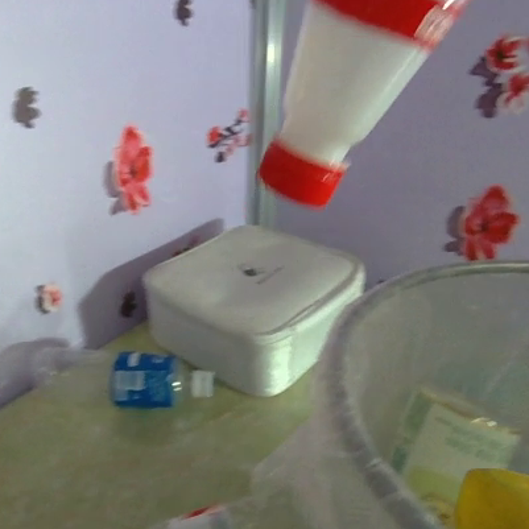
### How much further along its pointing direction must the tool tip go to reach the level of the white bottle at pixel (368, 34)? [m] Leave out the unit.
0.107

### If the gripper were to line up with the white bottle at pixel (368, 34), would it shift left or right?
right

